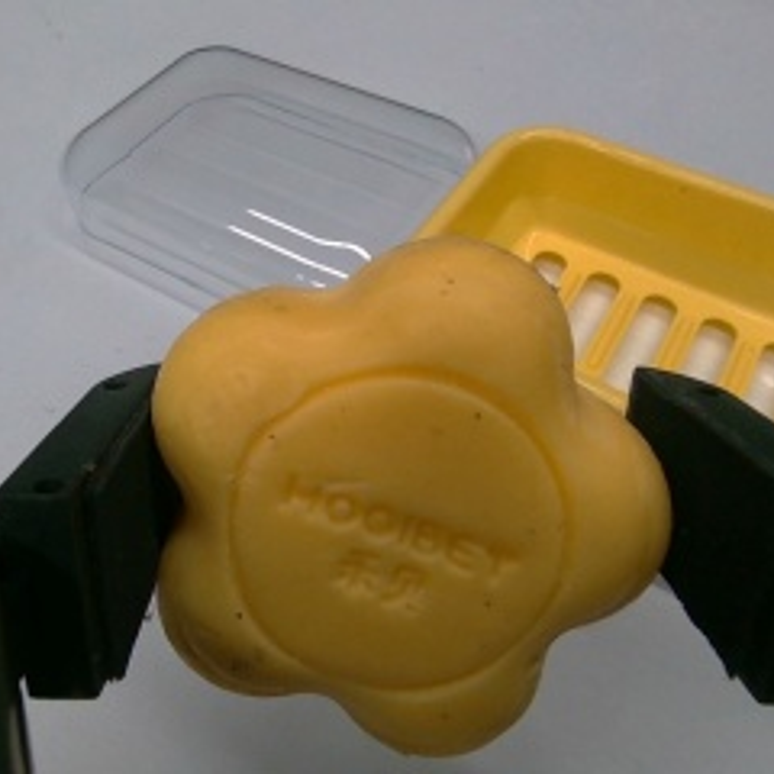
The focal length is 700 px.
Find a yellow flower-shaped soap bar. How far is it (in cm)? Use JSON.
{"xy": [424, 520], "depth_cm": 7.3}
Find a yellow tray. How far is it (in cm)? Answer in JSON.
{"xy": [727, 288], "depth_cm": 20.4}
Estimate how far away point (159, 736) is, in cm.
15.4
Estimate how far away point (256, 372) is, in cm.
7.3
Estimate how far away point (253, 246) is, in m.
0.239
